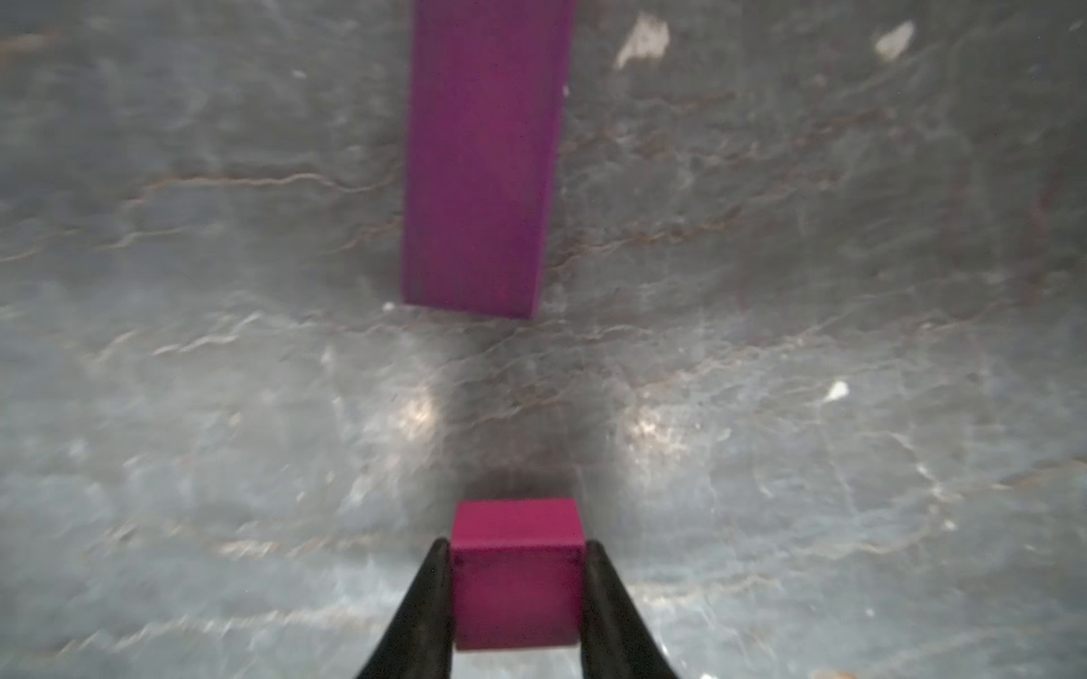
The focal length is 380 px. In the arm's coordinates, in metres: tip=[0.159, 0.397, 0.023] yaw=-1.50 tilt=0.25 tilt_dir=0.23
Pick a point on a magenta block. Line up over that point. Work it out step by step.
Magenta block: pixel (518, 541)
Spot straight below the gripper: (529, 557)
Error right in the image ≈ -0.002 m
Error up in the image ≈ 0.010 m
Image right, in the arm's axes = (cos(yaw), sin(yaw)) = (cos(-1.50), sin(-1.50)) = (0.071, -0.997)
Image up, in the arm's axes = (-sin(yaw), cos(yaw)) = (0.997, 0.071)
Move = error right · image right + error up · image up = -0.002 · (0.071, -0.997) + 0.010 · (0.997, 0.071) = (0.010, 0.003) m
Goal = tip + move = (0.159, 0.397) + (0.010, 0.003) = (0.169, 0.400) m
Length of the move = √(0.010² + 0.003²) = 0.010 m
Lined up before moving (within 0.02 m)? 0.010 < 0.02, so yes
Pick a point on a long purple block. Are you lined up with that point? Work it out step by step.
Long purple block: pixel (492, 48)
Spot straight below the gripper: (529, 557)
Error right in the image ≈ -0.007 m
Error up in the image ≈ 0.103 m
Image right, in the arm's axes = (cos(yaw), sin(yaw)) = (cos(-1.50), sin(-1.50)) = (0.071, -0.997)
Image up, in the arm's axes = (-sin(yaw), cos(yaw)) = (0.997, 0.071)
Move = error right · image right + error up · image up = -0.007 · (0.071, -0.997) + 0.103 · (0.997, 0.071) = (0.102, 0.014) m
Goal = tip + move = (0.159, 0.397) + (0.102, 0.014) = (0.261, 0.411) m
Length of the move = √(0.102² + 0.014²) = 0.103 m
Lined up (within 0.02 m)? 0.103 ≥ 0.02, so no
